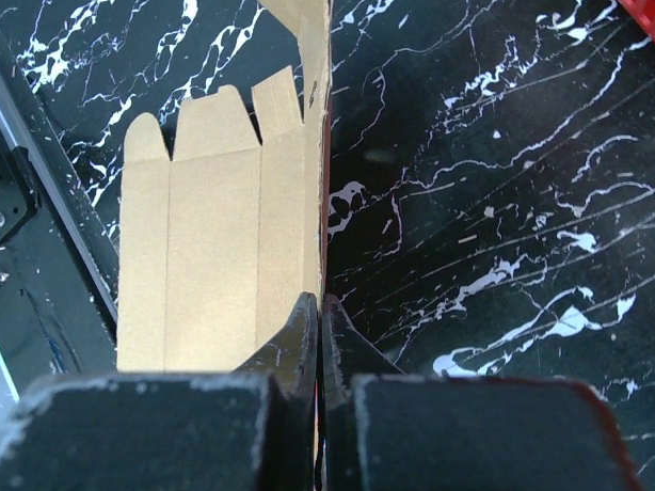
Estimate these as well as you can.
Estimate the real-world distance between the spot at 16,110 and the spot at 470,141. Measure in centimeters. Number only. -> 42.5
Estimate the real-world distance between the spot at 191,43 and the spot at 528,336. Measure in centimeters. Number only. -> 33.4
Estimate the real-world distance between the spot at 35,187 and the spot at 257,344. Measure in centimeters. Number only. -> 27.3
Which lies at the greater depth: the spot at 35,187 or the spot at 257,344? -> spot at 35,187
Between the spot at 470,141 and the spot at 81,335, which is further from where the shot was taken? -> spot at 81,335
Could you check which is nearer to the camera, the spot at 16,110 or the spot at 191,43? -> spot at 191,43
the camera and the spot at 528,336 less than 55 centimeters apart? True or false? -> true
